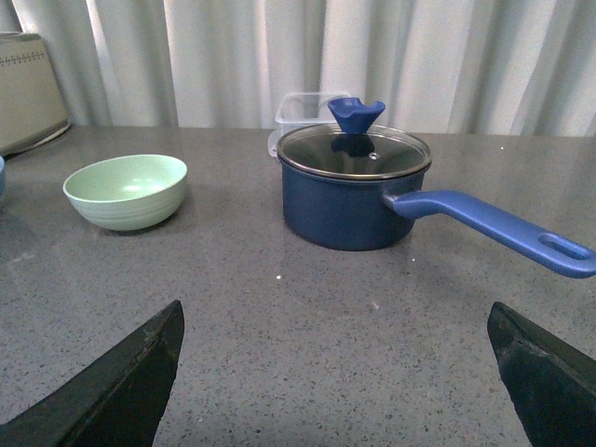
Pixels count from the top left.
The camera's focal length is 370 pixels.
In camera coordinates, the green bowl near [126, 191] has a depth of 19 inches.
Looking at point [14, 39] and point [307, 324], the camera sits closer to point [307, 324].
Between point [469, 348] and point [201, 48], the one more in the foreground is point [469, 348].
